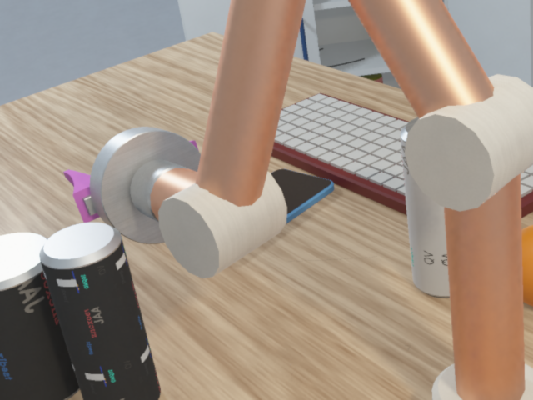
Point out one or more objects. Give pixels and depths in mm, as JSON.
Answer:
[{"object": "can", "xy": [99, 312], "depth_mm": 573}]

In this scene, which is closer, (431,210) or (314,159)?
(431,210)

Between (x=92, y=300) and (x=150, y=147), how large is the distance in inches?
4.83

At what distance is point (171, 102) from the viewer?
3.802 ft

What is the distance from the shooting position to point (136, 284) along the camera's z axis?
2.551 feet

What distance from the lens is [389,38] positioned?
45.7cm

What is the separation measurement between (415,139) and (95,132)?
0.704 m

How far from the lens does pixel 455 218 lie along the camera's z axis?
47.8 cm

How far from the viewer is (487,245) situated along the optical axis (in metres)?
0.476

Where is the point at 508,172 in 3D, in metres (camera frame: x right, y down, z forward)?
(0.120, -0.013, 0.449)

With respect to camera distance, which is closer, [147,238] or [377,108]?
[147,238]

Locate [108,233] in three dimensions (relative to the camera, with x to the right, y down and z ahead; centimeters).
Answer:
(-10.1, 2.2, 57.9)

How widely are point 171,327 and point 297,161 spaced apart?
0.905 ft

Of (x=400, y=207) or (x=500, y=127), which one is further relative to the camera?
(x=400, y=207)

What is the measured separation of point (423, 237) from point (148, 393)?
0.229 metres

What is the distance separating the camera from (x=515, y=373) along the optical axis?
0.520 meters

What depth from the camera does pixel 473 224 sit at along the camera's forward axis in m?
0.473

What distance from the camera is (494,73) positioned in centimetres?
189.2
